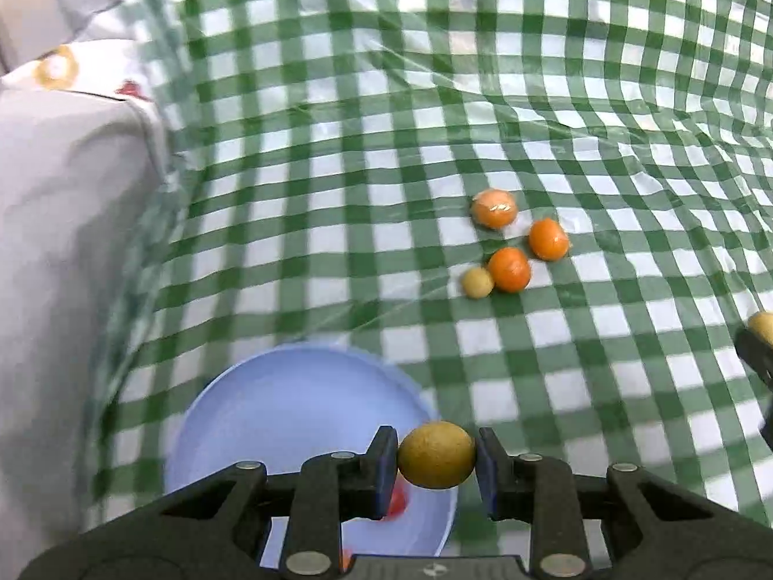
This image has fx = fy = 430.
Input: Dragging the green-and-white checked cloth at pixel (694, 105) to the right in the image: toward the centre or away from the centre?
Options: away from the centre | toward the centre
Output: away from the centre
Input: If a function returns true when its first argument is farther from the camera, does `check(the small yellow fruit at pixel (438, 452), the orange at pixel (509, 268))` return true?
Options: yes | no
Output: no
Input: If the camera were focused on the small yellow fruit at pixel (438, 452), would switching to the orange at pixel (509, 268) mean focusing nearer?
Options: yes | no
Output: no
